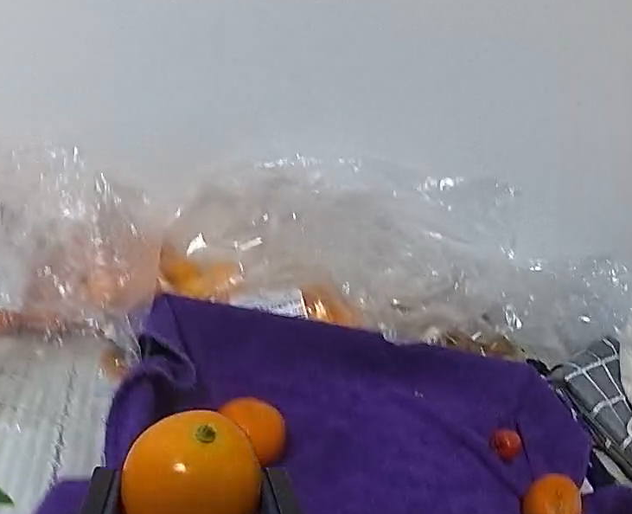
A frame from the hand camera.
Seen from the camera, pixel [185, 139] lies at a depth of 42 centimeters.
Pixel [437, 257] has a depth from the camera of 46 centimeters.
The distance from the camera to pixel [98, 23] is 37 centimeters.
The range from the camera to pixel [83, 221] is 34 centimeters.
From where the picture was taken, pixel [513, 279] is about 45 centimeters away.
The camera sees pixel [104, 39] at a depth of 38 centimeters.
